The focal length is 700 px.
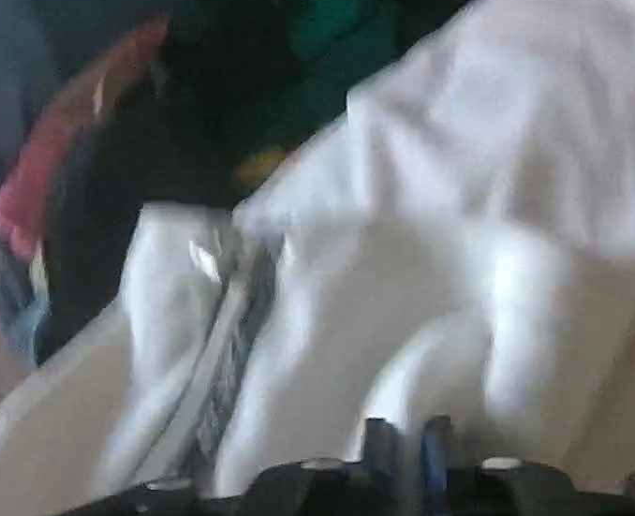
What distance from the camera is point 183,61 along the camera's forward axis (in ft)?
2.879

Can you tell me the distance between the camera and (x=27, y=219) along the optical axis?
3.109 feet

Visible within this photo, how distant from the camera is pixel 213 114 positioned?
32.88 inches

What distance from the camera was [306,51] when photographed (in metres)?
0.838

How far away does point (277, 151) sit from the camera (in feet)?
2.584

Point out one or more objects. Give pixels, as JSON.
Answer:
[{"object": "white garment", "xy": [485, 268]}]

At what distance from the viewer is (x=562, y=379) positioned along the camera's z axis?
0.135 meters
